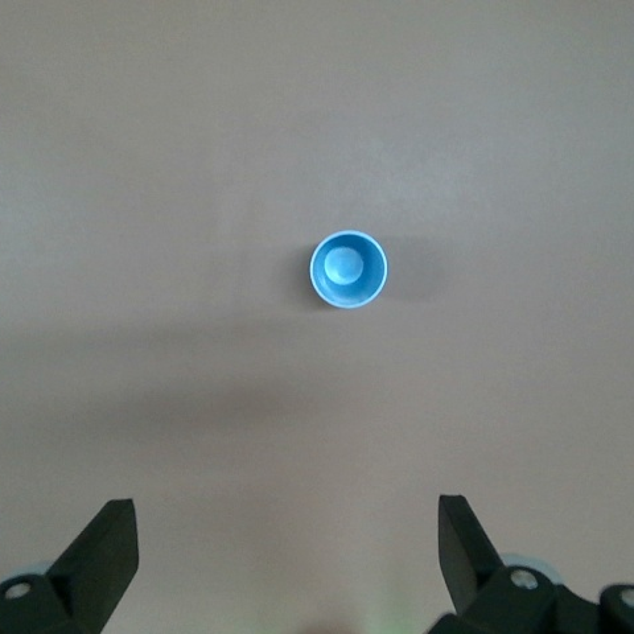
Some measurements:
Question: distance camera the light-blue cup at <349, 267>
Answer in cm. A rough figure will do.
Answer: It's 58 centimetres away.

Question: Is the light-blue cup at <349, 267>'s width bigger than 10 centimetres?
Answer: nope

